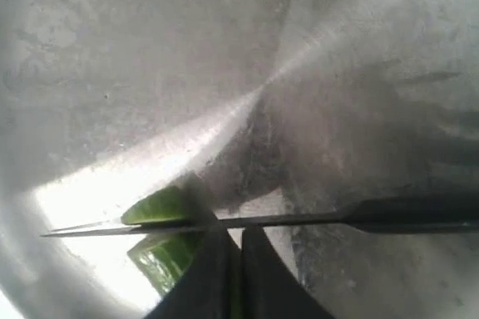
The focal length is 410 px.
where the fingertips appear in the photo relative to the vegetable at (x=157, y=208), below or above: below
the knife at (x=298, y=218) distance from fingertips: 50 millimeters
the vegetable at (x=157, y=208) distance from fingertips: 35 millimeters
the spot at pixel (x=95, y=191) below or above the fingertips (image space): above
